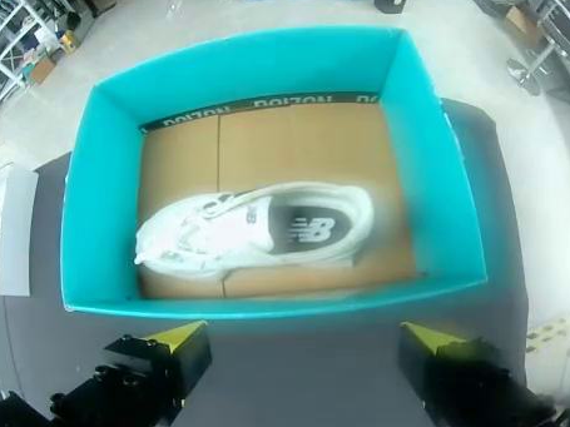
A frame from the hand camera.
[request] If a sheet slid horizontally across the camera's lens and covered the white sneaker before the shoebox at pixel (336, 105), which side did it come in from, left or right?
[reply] left
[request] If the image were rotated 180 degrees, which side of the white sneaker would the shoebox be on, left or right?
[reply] left
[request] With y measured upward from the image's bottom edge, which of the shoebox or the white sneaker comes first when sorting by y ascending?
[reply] the white sneaker
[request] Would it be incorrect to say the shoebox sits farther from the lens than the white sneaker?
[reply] no
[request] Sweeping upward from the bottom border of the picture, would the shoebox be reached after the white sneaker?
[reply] yes
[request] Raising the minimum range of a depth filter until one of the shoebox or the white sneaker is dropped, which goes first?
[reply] the white sneaker
